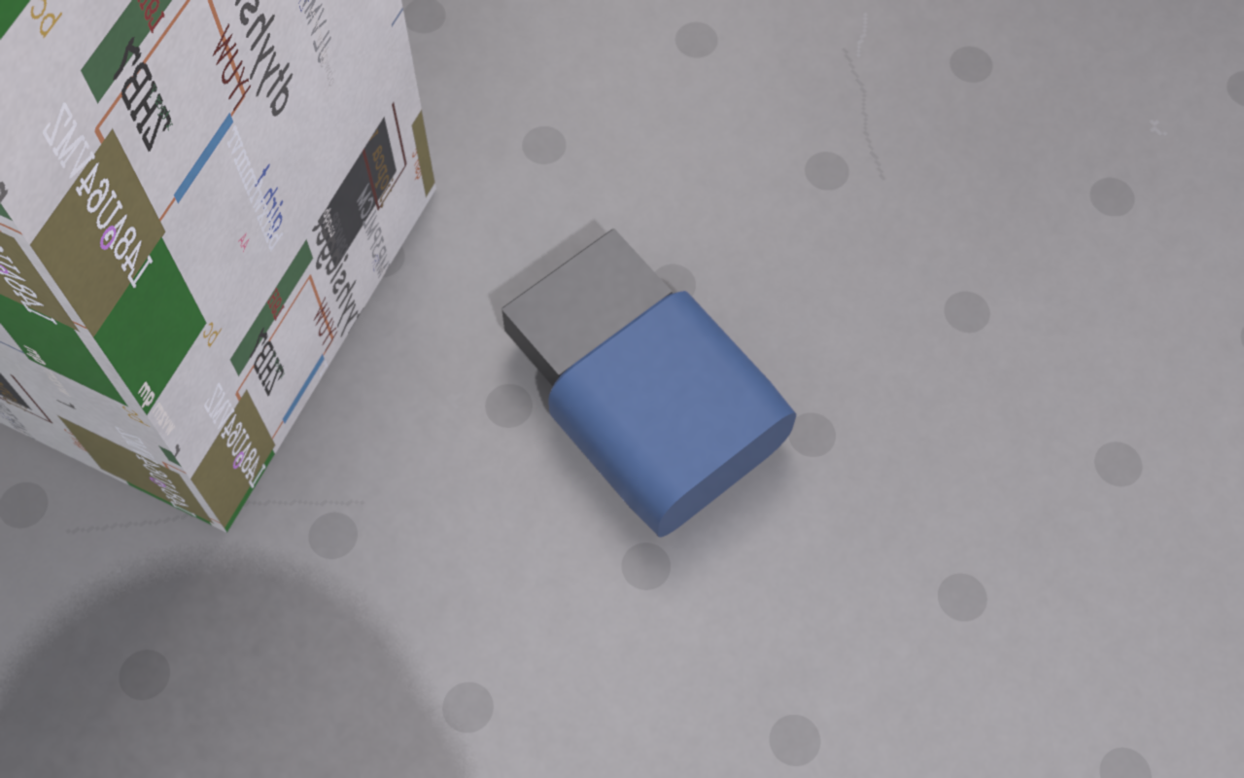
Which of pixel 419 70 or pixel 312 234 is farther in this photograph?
pixel 419 70

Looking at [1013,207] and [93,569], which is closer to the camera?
[93,569]

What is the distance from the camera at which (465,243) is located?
0.258 m

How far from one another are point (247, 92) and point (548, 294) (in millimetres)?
66

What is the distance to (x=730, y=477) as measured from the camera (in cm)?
23.7

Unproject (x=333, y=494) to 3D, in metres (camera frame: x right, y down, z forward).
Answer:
(-0.043, 0.016, 0.241)

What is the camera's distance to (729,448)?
9.00 inches

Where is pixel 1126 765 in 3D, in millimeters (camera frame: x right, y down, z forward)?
(71, 53, 227)

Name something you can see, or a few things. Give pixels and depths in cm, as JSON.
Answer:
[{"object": "plug", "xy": [646, 382], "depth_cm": 23.2}]

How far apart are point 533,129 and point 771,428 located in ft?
0.228

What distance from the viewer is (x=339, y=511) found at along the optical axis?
24.0 centimetres

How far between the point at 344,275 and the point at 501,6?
0.210 feet

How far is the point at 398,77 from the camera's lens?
0.740 feet

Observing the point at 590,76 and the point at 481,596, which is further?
the point at 590,76

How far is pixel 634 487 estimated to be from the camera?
0.229 meters

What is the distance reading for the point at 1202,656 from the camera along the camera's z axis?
0.233 metres

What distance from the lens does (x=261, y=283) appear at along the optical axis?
0.692 feet

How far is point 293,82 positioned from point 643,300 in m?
0.066
